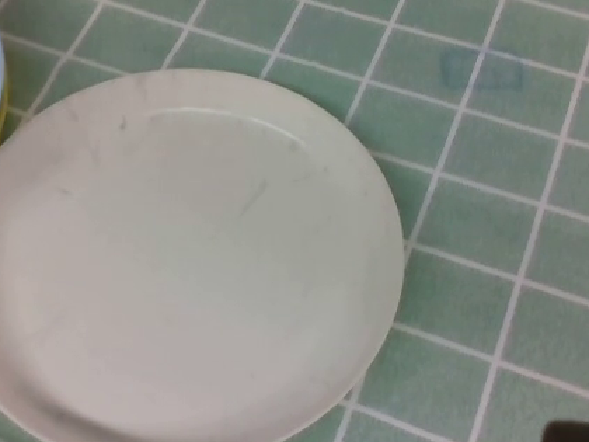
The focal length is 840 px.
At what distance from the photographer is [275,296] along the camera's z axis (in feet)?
1.195

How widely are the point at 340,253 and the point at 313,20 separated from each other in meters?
0.141

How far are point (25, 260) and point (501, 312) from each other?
0.207 meters

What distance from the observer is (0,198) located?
37.1 centimetres

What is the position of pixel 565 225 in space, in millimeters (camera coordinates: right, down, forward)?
(122, 2, 390)

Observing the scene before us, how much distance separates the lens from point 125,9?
1.474ft

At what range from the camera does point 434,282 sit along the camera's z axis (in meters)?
0.373

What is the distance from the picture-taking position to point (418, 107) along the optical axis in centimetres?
42.3

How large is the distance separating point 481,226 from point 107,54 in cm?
20.6

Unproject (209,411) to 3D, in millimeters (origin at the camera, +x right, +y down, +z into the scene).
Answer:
(-34, 77, 337)

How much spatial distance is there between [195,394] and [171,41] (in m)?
0.192

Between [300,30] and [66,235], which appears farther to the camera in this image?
[300,30]

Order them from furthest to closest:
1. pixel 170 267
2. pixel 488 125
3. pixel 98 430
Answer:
pixel 488 125
pixel 170 267
pixel 98 430

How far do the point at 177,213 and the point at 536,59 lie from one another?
200mm

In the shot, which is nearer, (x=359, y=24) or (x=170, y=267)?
(x=170, y=267)

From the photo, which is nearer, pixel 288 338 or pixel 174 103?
pixel 288 338

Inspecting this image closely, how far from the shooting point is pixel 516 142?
413 mm

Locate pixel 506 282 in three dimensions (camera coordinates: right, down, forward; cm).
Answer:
(9.2, 2.7, 37.4)

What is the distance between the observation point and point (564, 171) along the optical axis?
15.95 inches

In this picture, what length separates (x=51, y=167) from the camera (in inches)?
15.24

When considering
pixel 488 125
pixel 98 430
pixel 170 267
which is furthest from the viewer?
pixel 488 125

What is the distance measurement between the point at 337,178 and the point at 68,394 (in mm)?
154

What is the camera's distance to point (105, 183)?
0.390 m
